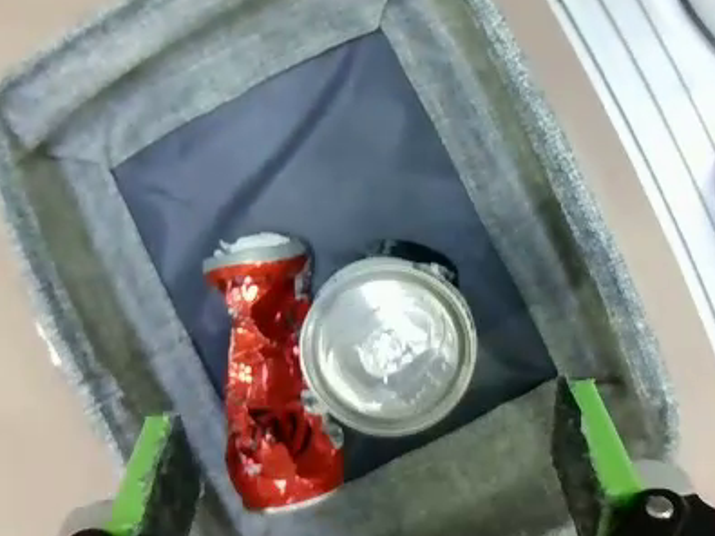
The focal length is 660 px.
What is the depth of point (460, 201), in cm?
32.1
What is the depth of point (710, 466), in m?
0.322
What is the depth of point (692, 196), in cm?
45.4
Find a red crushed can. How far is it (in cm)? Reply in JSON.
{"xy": [285, 459], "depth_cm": 28.2}
